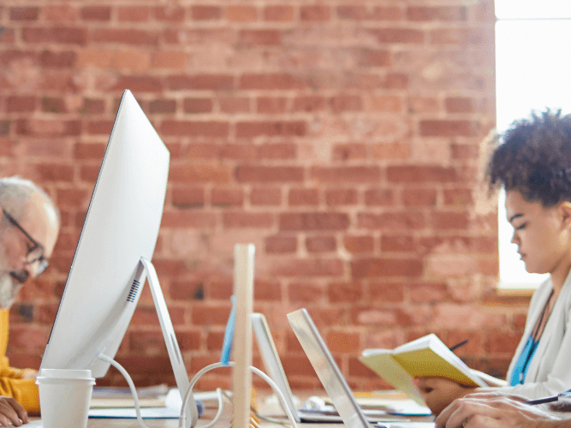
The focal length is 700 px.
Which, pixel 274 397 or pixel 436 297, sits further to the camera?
pixel 436 297

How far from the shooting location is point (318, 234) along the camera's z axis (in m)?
2.48

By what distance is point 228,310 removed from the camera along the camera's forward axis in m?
2.47

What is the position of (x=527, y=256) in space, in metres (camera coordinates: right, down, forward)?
(0.61, 0.11, 1.80)

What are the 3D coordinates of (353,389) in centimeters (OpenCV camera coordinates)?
(23, 60, 242)

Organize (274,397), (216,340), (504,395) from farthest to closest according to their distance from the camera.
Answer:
(216,340)
(274,397)
(504,395)

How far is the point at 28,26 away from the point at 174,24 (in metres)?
0.53

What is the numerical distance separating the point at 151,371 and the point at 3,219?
0.76 meters

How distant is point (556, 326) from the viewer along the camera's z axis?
5.53 ft

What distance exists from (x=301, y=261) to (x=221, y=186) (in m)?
0.39

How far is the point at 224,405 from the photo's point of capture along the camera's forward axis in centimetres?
168

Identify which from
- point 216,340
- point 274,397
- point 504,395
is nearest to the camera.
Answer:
point 504,395

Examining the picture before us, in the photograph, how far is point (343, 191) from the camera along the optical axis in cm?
250

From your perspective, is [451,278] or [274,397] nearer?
[274,397]

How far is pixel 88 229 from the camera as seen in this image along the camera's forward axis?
2.70 feet

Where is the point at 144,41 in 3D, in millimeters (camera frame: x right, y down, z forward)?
(-518, -630, 2530)

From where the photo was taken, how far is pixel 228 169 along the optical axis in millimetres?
2488

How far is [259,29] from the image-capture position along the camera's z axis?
100 inches

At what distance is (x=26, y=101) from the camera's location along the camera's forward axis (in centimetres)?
248

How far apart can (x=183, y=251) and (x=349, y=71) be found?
2.89 feet

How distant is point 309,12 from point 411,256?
3.14 ft

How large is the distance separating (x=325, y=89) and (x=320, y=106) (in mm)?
66
